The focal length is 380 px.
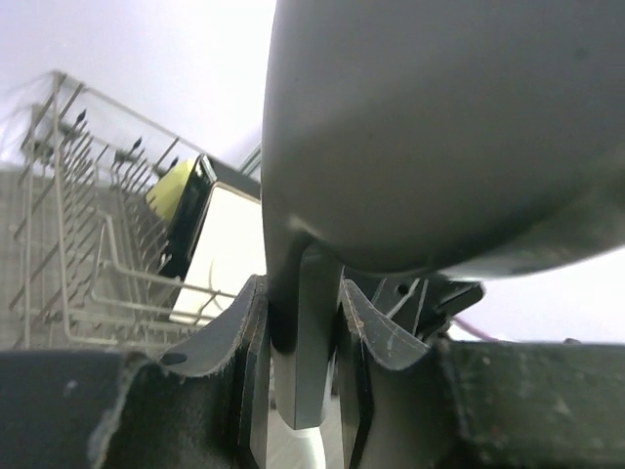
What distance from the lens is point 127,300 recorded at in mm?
591

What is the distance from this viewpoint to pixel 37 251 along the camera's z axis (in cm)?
53.5

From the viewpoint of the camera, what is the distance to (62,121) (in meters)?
0.63

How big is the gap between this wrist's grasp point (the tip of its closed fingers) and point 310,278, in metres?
0.04

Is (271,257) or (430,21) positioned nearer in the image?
(430,21)

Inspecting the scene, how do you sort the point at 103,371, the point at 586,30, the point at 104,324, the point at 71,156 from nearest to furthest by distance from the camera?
the point at 103,371 < the point at 586,30 < the point at 104,324 < the point at 71,156

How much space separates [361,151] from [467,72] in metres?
0.02

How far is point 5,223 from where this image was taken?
20.84 inches

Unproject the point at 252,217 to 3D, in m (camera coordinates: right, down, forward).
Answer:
(-0.103, -0.032, 0.645)

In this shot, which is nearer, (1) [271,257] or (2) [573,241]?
(2) [573,241]

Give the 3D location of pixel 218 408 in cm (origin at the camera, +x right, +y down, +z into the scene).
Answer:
(-1.4, 2.5, 5.6)

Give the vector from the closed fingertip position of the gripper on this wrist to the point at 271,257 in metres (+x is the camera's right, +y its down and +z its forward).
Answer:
(-0.009, -0.012, -0.038)

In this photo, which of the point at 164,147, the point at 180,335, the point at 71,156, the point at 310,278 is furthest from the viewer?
the point at 164,147

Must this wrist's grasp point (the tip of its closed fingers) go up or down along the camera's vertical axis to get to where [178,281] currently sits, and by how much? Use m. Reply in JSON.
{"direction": "down", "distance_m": 0.049}

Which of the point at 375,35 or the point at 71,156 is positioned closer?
the point at 375,35

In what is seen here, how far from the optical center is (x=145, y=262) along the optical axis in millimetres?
639

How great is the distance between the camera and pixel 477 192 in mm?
67

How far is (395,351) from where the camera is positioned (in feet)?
0.25

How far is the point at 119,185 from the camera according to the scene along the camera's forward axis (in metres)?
0.73

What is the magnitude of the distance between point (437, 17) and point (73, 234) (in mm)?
670

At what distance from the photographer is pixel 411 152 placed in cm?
7.3

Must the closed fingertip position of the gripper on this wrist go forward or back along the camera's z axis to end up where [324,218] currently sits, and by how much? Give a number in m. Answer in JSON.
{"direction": "back", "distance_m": 0.059}

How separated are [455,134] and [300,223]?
0.04 m

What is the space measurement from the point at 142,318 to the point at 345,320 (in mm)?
560

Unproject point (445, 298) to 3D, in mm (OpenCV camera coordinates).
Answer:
(116, 54, 337)

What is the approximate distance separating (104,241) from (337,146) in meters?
0.67
